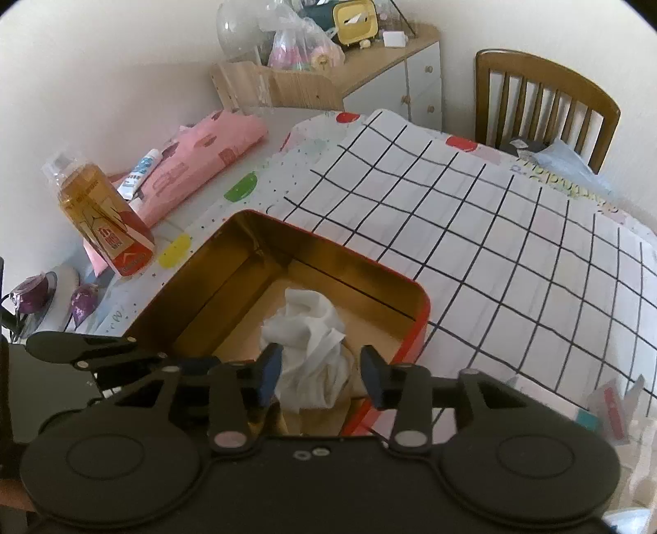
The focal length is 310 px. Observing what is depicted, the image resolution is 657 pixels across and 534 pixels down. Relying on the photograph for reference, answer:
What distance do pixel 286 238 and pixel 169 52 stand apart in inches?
23.20

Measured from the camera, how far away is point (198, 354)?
26.7 centimetres

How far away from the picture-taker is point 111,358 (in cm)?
14.9

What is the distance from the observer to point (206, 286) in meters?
0.27

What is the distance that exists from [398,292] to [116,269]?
33.3 cm

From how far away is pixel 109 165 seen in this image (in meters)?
0.49

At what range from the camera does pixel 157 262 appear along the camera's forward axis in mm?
338

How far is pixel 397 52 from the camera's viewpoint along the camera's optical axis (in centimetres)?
57.8

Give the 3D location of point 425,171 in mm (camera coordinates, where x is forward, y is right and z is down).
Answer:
(330, 121, -128)

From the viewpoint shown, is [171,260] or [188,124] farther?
[188,124]

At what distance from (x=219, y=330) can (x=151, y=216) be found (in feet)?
0.77

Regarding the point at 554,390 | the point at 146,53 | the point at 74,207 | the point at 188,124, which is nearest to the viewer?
the point at 554,390

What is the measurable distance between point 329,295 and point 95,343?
0.19m

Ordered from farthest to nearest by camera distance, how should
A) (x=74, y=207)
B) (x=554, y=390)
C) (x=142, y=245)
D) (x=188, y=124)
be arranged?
(x=188, y=124), (x=142, y=245), (x=74, y=207), (x=554, y=390)

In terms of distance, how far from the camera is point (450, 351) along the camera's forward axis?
216 mm

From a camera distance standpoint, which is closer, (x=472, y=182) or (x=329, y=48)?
(x=472, y=182)

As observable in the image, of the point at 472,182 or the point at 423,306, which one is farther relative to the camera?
the point at 472,182

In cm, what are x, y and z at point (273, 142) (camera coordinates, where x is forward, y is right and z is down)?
(43.8, -7.7, -21.4)

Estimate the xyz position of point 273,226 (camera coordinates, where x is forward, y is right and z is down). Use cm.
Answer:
(25.0, -4.1, -4.5)

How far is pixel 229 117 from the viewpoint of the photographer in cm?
47.4

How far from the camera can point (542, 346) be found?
19.6 cm

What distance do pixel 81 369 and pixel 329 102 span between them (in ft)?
1.71

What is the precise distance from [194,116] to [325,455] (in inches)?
29.49
